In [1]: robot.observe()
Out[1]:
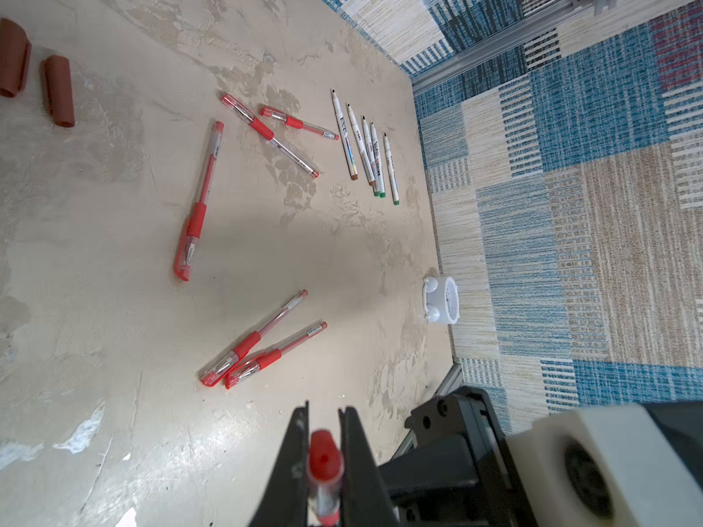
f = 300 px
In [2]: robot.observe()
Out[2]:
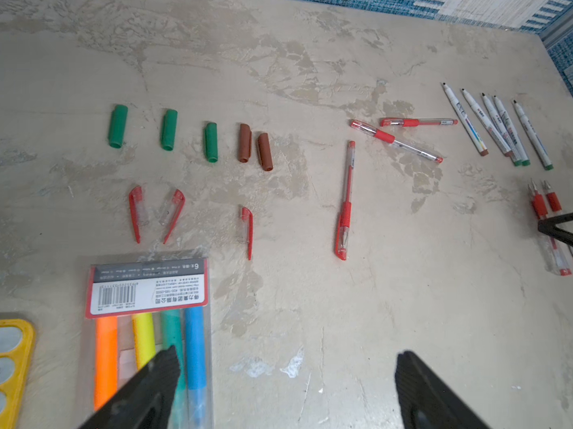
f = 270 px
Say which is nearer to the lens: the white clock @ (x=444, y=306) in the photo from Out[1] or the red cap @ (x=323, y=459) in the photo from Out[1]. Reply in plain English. Closer: the red cap
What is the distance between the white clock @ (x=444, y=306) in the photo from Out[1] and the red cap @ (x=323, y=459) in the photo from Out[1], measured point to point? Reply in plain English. I'd say 24.9 in.
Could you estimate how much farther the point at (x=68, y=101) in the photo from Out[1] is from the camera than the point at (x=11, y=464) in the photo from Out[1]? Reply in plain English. Roughly 1.2 in farther from the camera.
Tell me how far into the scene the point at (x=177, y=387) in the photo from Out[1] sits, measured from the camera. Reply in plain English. I'd estimate 9.0 in.
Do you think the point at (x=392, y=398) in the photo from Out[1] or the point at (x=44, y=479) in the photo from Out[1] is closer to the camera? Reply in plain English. I'd say the point at (x=44, y=479) in the photo from Out[1].
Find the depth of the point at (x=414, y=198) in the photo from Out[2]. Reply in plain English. Roughly 14.3 in from the viewpoint.
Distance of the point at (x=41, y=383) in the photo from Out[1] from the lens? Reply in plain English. 6.5 in.
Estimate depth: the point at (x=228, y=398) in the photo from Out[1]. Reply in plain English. Approximately 10.3 in.
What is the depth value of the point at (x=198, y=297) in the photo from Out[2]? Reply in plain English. The camera is 9.3 in from the point at (x=198, y=297) in the photo from Out[2].
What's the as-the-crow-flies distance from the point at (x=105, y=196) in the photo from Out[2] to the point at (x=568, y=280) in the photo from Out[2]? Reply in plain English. The distance is about 24.2 in.
